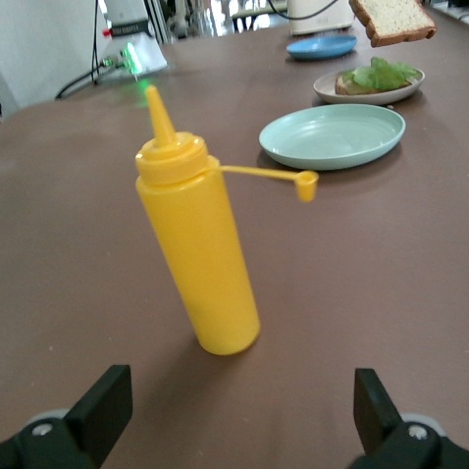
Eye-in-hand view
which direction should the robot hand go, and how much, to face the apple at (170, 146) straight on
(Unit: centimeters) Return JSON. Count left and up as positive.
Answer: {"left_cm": null, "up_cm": null}
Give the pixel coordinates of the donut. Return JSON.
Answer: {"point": null}
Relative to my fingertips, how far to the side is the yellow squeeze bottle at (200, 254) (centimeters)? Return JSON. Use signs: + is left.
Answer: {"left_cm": 2.9}
